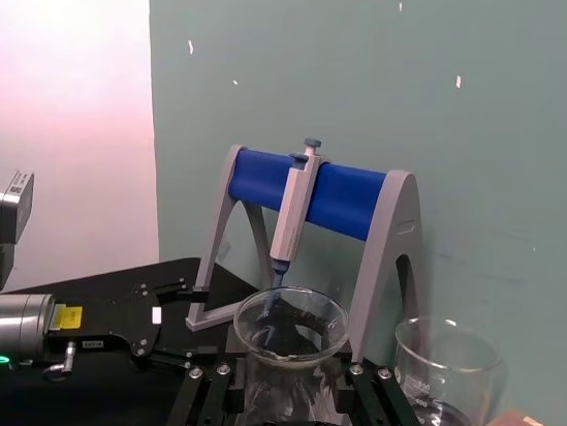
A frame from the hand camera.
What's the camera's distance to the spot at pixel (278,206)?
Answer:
around 496 mm
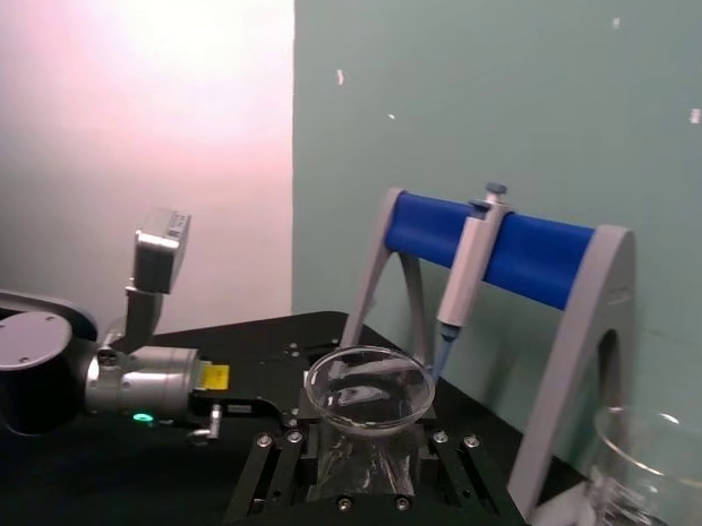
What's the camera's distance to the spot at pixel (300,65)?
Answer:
around 962 mm
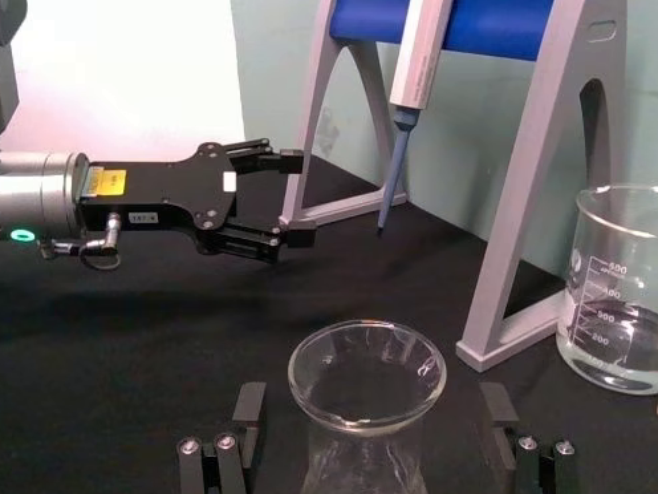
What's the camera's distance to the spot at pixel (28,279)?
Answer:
around 502 mm
